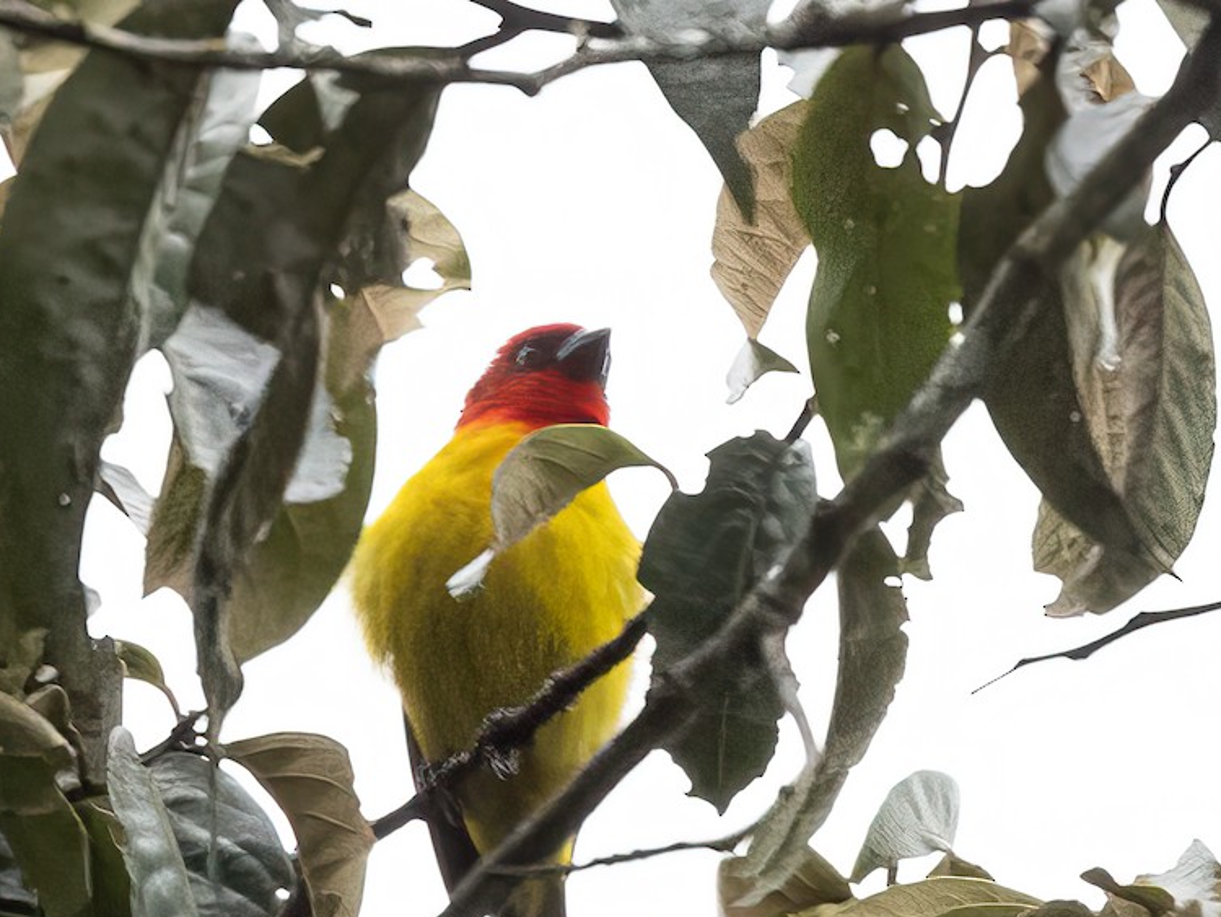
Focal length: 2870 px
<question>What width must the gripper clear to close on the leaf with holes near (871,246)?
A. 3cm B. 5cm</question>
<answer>A.</answer>
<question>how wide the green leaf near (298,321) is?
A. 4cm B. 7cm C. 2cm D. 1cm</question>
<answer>A.</answer>
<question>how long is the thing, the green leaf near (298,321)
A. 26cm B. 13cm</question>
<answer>B.</answer>
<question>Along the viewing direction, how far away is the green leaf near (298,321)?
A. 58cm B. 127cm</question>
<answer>A.</answer>
